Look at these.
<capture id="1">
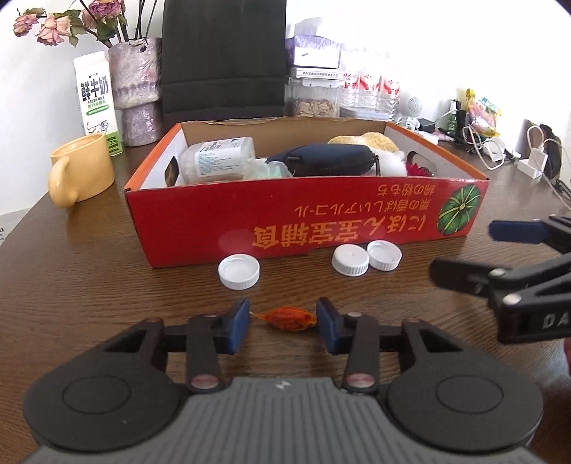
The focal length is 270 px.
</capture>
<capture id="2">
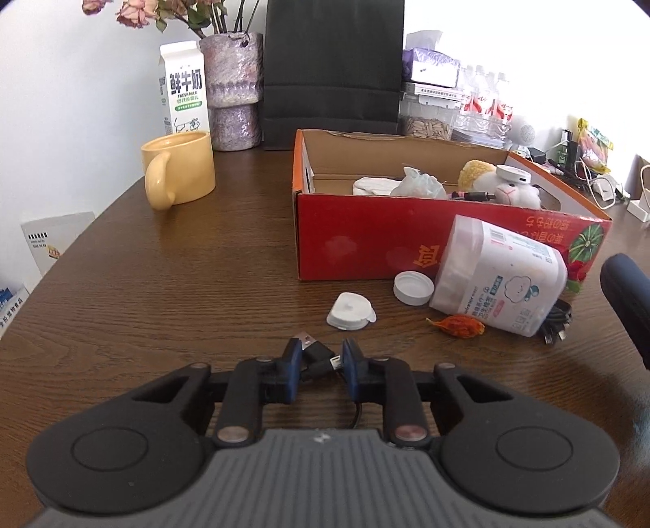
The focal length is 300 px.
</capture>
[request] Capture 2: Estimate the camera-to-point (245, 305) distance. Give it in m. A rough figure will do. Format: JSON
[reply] {"result_m": 0.21}
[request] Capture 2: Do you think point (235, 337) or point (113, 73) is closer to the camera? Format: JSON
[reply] {"result": "point (235, 337)"}
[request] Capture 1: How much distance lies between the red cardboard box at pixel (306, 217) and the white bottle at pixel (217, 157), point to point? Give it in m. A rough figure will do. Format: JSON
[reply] {"result_m": 0.15}
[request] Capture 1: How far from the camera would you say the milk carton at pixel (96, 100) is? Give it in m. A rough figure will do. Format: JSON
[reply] {"result_m": 0.37}
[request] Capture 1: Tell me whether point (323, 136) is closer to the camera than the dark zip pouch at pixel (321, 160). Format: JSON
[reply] {"result": false}
